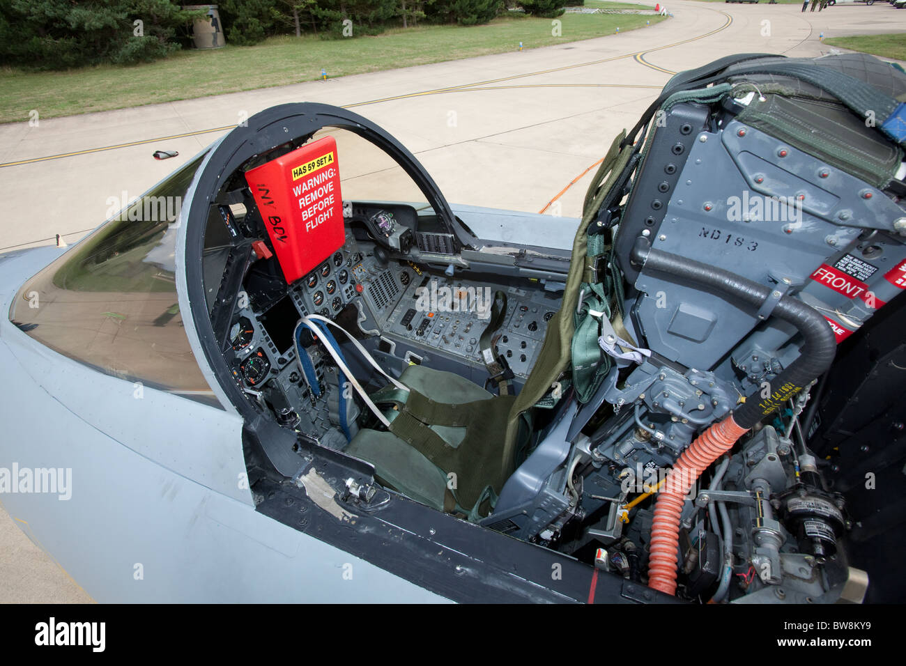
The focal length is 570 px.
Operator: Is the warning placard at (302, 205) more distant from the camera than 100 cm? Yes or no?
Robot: yes
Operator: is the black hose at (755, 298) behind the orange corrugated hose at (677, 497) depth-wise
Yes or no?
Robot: no
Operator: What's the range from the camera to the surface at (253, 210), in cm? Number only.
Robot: 142.0
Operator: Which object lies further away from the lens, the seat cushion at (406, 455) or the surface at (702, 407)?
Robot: seat cushion at (406, 455)
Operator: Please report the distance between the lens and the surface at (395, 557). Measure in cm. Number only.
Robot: 101.0
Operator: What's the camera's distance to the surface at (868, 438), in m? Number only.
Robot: 1.027
